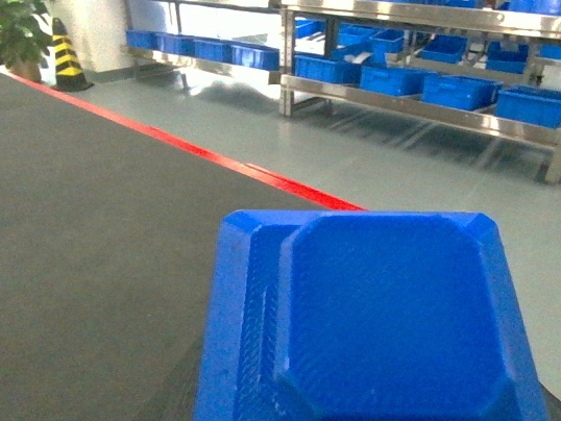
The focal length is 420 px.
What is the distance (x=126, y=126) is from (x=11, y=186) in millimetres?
269

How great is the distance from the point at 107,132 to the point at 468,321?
85.6cm

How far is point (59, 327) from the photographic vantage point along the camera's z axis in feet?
1.236

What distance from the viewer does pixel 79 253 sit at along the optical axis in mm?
478

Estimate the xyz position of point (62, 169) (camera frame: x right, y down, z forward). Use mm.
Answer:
(-341, -64, 684)

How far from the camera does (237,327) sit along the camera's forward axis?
6.9 cm

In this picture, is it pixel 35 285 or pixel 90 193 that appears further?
pixel 90 193

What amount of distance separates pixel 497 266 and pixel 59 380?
1.155ft

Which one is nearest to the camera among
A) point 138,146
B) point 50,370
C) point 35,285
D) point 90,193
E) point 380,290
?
point 380,290

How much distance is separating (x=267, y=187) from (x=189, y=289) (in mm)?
240

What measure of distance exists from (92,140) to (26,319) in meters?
0.476

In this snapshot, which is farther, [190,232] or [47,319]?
[190,232]

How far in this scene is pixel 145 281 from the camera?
0.434 metres

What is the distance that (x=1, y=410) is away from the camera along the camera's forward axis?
30.6cm

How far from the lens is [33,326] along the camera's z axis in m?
0.378

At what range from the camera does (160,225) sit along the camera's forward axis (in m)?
0.534

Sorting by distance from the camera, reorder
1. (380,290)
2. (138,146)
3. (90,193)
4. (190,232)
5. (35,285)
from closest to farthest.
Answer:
(380,290), (35,285), (190,232), (90,193), (138,146)

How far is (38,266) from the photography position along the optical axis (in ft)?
1.493

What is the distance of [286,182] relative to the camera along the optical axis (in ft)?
2.103

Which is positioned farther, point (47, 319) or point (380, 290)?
point (47, 319)

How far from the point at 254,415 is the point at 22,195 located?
0.644m

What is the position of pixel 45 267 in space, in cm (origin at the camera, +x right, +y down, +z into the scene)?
(-24.4, 5.9, 45.3)

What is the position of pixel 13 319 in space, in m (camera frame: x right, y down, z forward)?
(-0.235, 0.097, 0.386)
